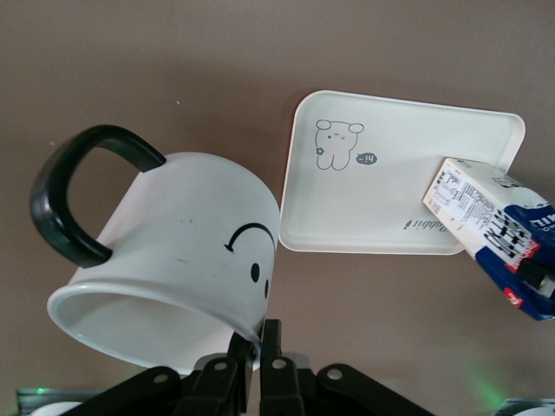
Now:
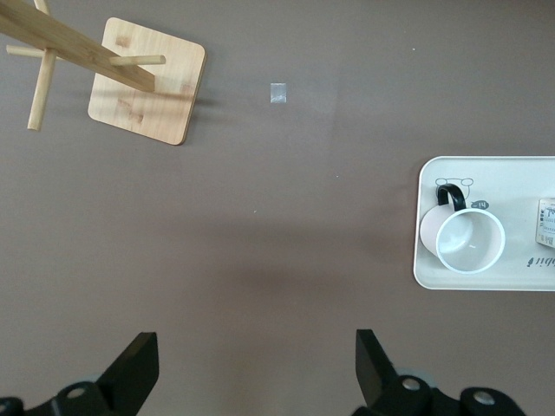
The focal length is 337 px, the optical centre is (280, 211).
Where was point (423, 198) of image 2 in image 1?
[297, 143]
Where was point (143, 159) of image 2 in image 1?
out of view
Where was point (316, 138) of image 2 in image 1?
[143, 35]
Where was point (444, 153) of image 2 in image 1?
[332, 87]
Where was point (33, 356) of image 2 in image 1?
out of view
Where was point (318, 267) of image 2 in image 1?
hidden
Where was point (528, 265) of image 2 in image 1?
[405, 227]
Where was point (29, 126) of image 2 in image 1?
out of view
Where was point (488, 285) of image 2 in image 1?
[359, 246]
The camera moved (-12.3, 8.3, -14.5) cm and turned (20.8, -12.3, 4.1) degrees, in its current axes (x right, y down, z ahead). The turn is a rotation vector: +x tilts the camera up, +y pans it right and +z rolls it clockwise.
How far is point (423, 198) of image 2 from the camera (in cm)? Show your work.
Match in image 1: (297, 143)
Lens distortion: small
With the camera's turn undone = (297, 143) rotated by (-20.8, 12.3, -4.1) degrees = (371, 263)
Parallax in y = 263 - 198 = 65 px
Pixels from centre = 263 - 211 = 52 px
Depth = (focal length · move down - pixels from centre · move ahead) / parallax = (337 · 8.3 - 52 · (-14.5)) / 65 = (2797.1 - (-754)) / 65 = 3551.1 / 65 = 54.6 cm
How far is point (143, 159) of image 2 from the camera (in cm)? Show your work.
Match in image 1: out of view, so can't triangulate
Depth by eye ≈ 55.4 cm
